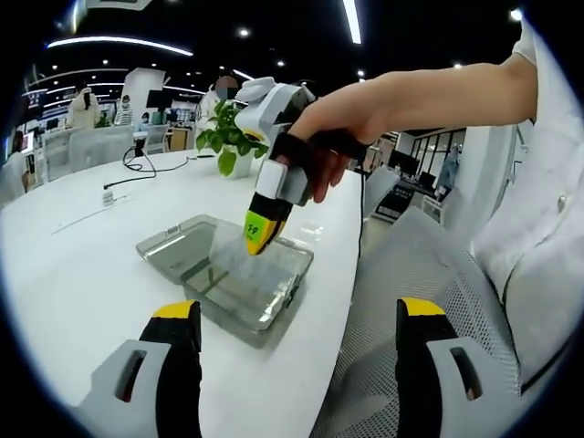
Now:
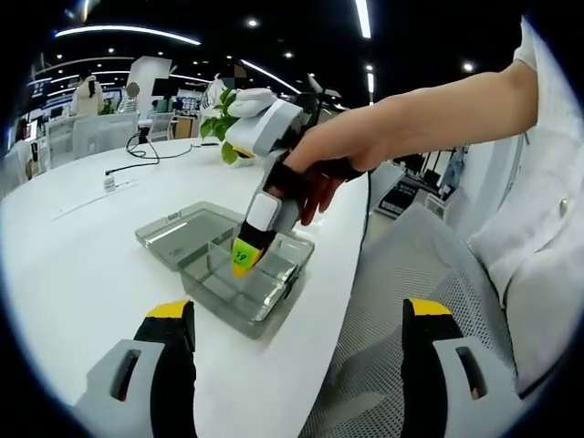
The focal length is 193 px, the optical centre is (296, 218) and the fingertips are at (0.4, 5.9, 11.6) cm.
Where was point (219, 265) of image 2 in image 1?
[220, 277]
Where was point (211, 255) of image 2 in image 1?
[212, 267]
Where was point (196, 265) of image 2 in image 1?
[198, 278]
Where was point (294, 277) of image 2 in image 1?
[295, 287]
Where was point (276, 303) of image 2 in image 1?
[279, 312]
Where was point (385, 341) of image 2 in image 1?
[386, 346]
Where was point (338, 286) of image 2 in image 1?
[339, 293]
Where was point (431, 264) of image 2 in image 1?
[429, 266]
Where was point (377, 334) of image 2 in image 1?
[379, 339]
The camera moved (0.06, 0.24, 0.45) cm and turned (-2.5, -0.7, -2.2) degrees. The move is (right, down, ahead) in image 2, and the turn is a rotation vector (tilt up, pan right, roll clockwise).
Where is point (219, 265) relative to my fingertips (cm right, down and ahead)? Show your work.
Match in image 1: (220, 277)
Lens distortion: small
Without the rotation = (220, 277) rotated by (2.5, 0.7, 2.2) degrees = (222, 265)
Disparity in x = 222 - 219 = 3 px, too small to triangulate
Estimated depth ~ 23.3 cm
Right of the camera ~ -10.2 cm
Down from the camera ~ 6.3 cm
From the fingertips = (right, down, depth) - fingertips = (-10.2, 6.3, 23.3) - (0.4, 5.9, 11.6) = (-10.6, 0.4, 11.7) cm
Between the fingers? no
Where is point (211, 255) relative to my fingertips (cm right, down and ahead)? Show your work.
Match in image 1: (212, 267)
Lens distortion: small
Without the rotation = (212, 267) rotated by (2.5, 0.7, 2.2) degrees = (214, 255)
Disparity in x = 214 - 211 = 3 px, too small to triangulate
Estimated depth ~ 23.0 cm
Right of the camera ~ -11.1 cm
Down from the camera ~ 4.8 cm
From the fingertips = (right, down, depth) - fingertips = (-11.1, 4.8, 23.0) - (0.4, 5.9, 11.6) = (-11.5, -1.1, 11.4) cm
Between the fingers? no
